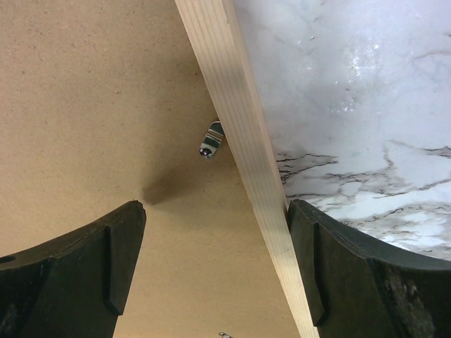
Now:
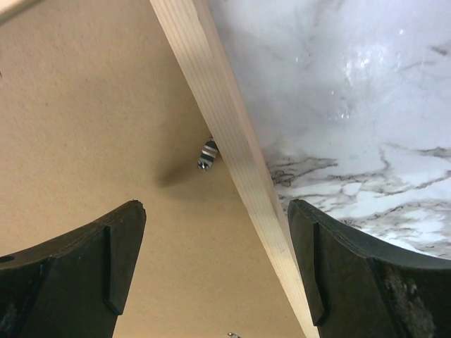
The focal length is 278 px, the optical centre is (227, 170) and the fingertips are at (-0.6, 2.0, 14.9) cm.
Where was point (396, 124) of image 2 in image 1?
[403, 119]
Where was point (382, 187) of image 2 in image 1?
[383, 188]
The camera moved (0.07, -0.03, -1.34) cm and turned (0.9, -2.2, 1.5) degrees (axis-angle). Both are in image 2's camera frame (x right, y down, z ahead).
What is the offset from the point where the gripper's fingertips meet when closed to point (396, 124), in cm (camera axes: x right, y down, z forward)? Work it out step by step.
Same point in image 1: (403, 119)
Lens distortion: small
Without the rotation = (403, 119) rotated by (-0.9, 2.2, -1.5) degrees = (416, 117)
Shift in x = 416 - 396 = 20 px
Pixels from centre = 416 - 227 = 189 px
Depth = (focal length * move right - pixels from centre * move ahead) / shift = (278 * 0.07 - 189 * (-1.34)) / 20 = (19.46 - (-253.26)) / 20 = 272.72 / 20 = 13.6 cm
Right of the camera = (x - centre x) * depth / focal length = (396 - 227) * 13.6 / 278 = 8.3 cm
Down from the camera = (y - centre y) * depth / focal length = (124 - 170) * 13.6 / 278 = -2.3 cm
From the fingertips = (right, down, depth) - fingertips = (8.3, -2.3, 13.6) - (-0.6, 2.0, 14.9) = (8.9, -4.3, -1.3) cm
Would closing now pinch that exact spot? no
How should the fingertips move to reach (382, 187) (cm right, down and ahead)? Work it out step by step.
Same point in image 1: (383, 188)
Lens distortion: small
Without the rotation = (383, 188) rotated by (-0.9, 2.2, -1.5) degrees = (398, 189)
Shift in x = 398 - 382 = 16 px
Pixels from centre = 398 - 227 = 171 px
Depth = (focal length * move right - pixels from centre * move ahead) / shift = (278 * 0.07 - 171 * (-1.34)) / 16 = (19.46 - (-229.14)) / 16 = 248.6 / 16 = 15.5 cm
Right of the camera = (x - centre x) * depth / focal length = (382 - 227) * 15.5 / 278 = 8.6 cm
Down from the camera = (y - centre y) * depth / focal length = (187 - 170) * 15.5 / 278 = 0.9 cm
From the fingertips = (right, down, depth) - fingertips = (8.6, 0.9, 15.5) - (-0.6, 2.0, 14.9) = (9.2, -1.1, 0.6) cm
Would closing now pinch that exact spot? no
